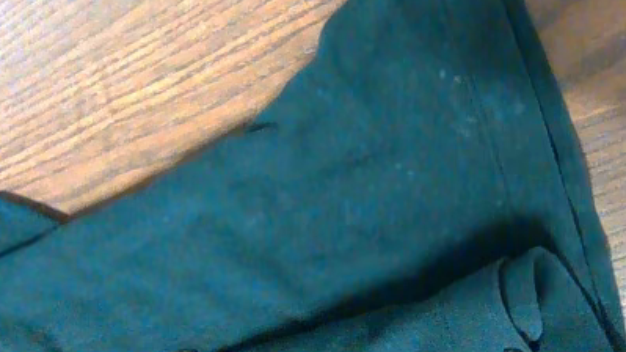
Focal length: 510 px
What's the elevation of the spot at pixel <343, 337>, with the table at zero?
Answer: 15 millimetres.
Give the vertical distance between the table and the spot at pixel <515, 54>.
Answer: 0 millimetres.
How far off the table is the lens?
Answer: 204 millimetres.
